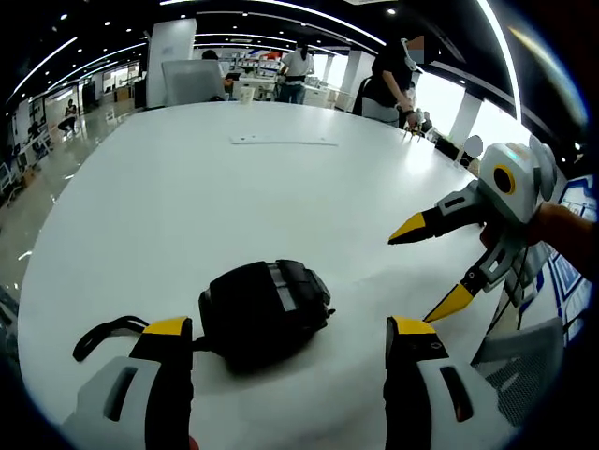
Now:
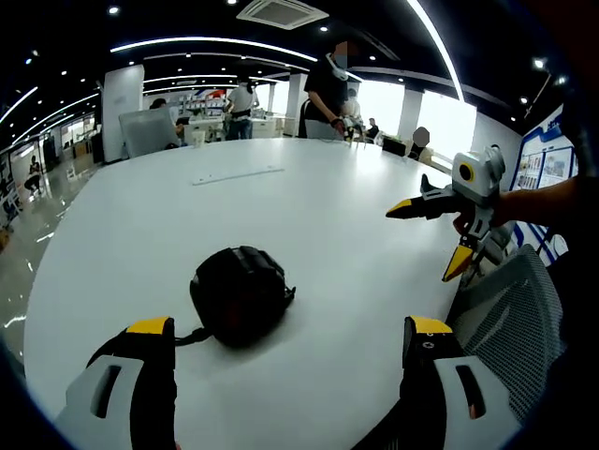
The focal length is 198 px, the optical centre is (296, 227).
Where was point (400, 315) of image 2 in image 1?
hidden
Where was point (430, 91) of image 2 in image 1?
[490, 101]
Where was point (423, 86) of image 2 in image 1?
[484, 95]
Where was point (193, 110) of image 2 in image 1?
[245, 67]
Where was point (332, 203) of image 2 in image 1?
[382, 196]
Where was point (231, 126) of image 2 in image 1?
[283, 89]
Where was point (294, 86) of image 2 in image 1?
[352, 62]
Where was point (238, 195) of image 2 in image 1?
[280, 163]
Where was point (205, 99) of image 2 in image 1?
[259, 59]
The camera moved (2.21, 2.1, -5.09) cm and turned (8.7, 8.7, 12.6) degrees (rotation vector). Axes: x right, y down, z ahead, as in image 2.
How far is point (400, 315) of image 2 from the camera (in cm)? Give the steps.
Match in image 1: hidden, so can't triangulate
Estimated depth ~ 21.8 cm
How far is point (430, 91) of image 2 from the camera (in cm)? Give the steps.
Match in image 1: (490, 101)
Lens distortion: too large to triangulate
Estimated depth ~ 315.8 cm
